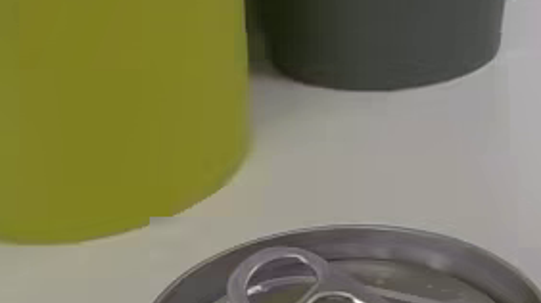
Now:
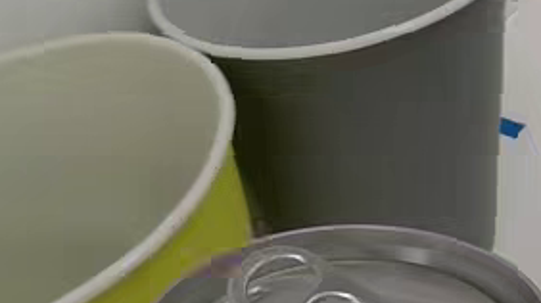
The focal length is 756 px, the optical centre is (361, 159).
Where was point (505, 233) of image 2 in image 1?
[512, 49]
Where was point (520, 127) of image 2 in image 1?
out of view
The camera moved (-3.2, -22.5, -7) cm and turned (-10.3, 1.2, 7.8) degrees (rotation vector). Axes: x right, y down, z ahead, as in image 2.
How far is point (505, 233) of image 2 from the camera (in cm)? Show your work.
Same point in image 1: (512, 49)
Lens distortion: small
Corrected for the turn = (512, 49) rotated by (10.3, -1.2, -7.8) degrees = (476, -114)
Parallax in y = -114 − 233 = -347 px
Pixels from centre = -114 − 159 = -273 px
Depth = (focal length × move down − pixels from centre × move ahead) / parallax = (756 × (-22.5) − (-273) × (-7)) / (-347) = (-17010 − 1911) / (-347) = -18921 / (-347) = 54.5 cm
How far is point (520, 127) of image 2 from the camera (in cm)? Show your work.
Same point in image 1: out of view, so can't triangulate
Depth by eye ≈ 63.1 cm
